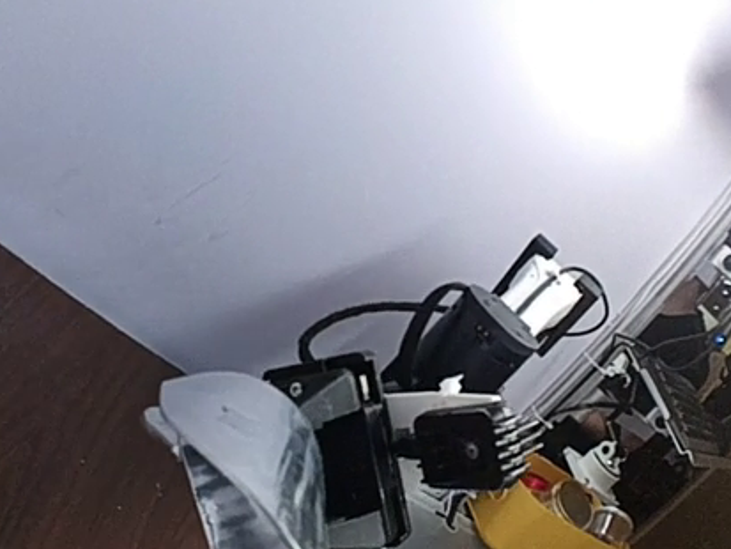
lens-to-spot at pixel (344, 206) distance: 75.3 centimetres
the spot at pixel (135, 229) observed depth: 75.9 centimetres
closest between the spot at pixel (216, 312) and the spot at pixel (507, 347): The spot at pixel (507, 347)
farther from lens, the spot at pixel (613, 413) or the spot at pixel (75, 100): The spot at pixel (613, 413)
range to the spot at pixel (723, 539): 225.4 centimetres
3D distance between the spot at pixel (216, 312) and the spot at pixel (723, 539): 264.4 centimetres
